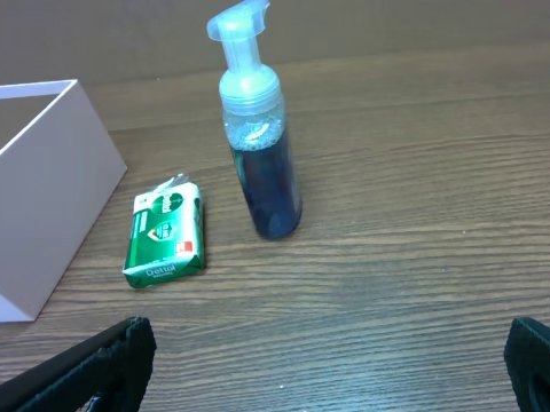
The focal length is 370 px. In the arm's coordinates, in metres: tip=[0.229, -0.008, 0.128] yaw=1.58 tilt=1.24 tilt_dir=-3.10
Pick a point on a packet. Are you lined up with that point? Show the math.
Packet: pixel (165, 235)
Spot straight below the gripper: below the picture
Error right in the picture: about -0.132 m
Error up in the picture: about 0.144 m
Picture right, in the arm's axes = (cos(yaw), sin(yaw)) = (cos(1.58), sin(1.58)) = (-0.009, 1.000)
Picture up, in the arm's axes = (-sin(yaw), cos(yaw)) = (-1.000, -0.009)
Move = error right * picture right + error up * picture up = -0.132 * (-0.009, 1.000) + 0.144 * (-1.000, -0.009) = (-0.143, -0.133) m
Goal = tip + move = (0.229, -0.008) + (-0.143, -0.133) = (0.086, -0.141) m
Length of the move = sqrt((-0.143)^2 + (-0.133)^2) = 0.195 m
Lined up (within 0.02 m)? 0.195 >= 0.02, so no
